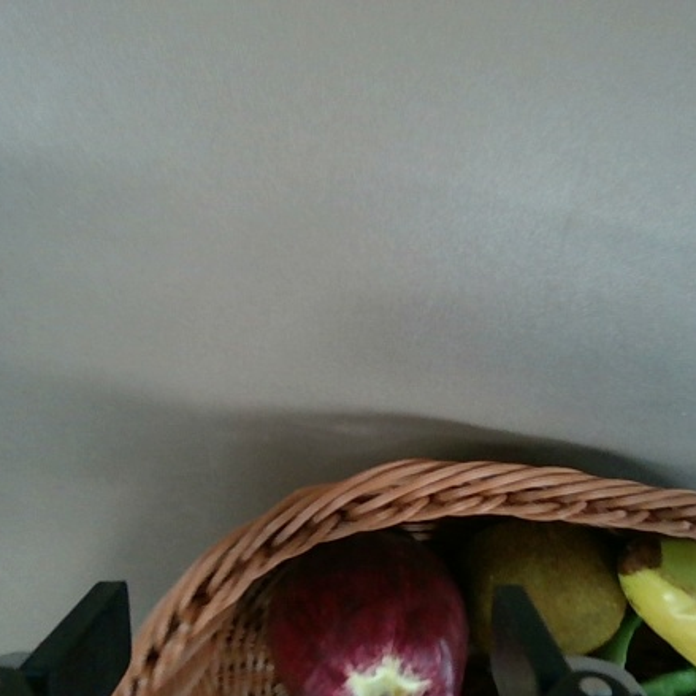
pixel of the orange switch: no orange switch visible
